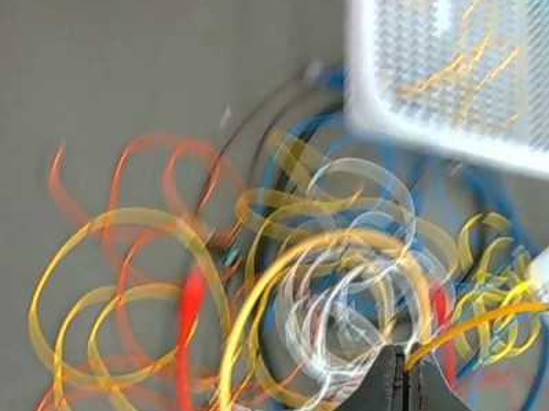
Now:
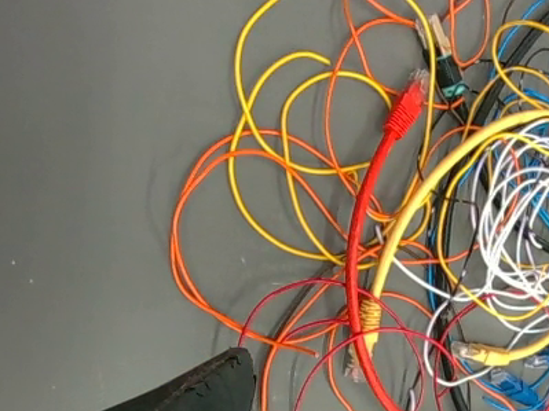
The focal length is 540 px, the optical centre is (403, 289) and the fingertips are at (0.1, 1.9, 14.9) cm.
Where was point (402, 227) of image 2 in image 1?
[225, 381]
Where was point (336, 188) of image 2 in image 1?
[161, 375]
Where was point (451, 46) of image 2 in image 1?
[211, 227]
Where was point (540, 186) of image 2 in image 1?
[334, 292]
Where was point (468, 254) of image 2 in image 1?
[298, 371]
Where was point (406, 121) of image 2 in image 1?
[196, 301]
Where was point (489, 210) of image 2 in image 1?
[295, 333]
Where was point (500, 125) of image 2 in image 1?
[278, 265]
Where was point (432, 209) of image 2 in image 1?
[250, 353]
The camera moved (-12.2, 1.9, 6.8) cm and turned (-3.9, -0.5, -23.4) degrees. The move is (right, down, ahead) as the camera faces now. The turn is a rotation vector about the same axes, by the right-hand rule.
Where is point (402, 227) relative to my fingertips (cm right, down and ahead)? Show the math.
Match in image 1: (225, 381)
Lens distortion: small
Without the rotation = (225, 381) rotated by (3.9, 0.5, 23.4) degrees = (217, 268)
Shift in x = 217 - 402 = -185 px
Pixels from centre = 217 - 403 = -186 px
Depth = (focal length * move right - pixels from centre * move ahead) / shift = (540 * (-12.2) - (-186) * 6.8) / (-185) = (-6588 - (-1264.8)) / (-185) = -5323.2 / (-185) = 28.8 cm
Right of the camera = (x - centre x) * depth / focal length = (402 - 403) * 28.8 / 540 = -0.1 cm
Down from the camera = (y - centre y) * depth / focal length = (227 - 289) * 28.8 / 540 = -3.3 cm
From the fingertips = (right, down, depth) - fingertips = (-0.1, -3.3, 28.8) - (0.1, 1.9, 14.9) = (-0.2, -5.2, 13.9) cm
Between the fingers? no
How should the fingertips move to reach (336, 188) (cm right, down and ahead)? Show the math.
Match in image 1: (161, 375)
Lens distortion: small
Without the rotation = (161, 375) rotated by (3.9, 0.5, 23.4) degrees = (160, 237)
Shift in x = 160 - 336 = -176 px
Pixels from centre = 160 - 403 = -243 px
Depth = (focal length * move right - pixels from centre * move ahead) / shift = (540 * (-12.2) - (-243) * 6.8) / (-176) = (-6588 - (-1652.4)) / (-176) = -4935.6 / (-176) = 28.0 cm
Right of the camera = (x - centre x) * depth / focal length = (336 - 403) * 28.0 / 540 = -3.5 cm
Down from the camera = (y - centre y) * depth / focal length = (188 - 289) * 28.0 / 540 = -5.2 cm
From the fingertips = (right, down, depth) - fingertips = (-3.5, -5.2, 28.0) - (0.1, 1.9, 14.9) = (-3.6, -7.1, 13.1) cm
Between the fingers? no
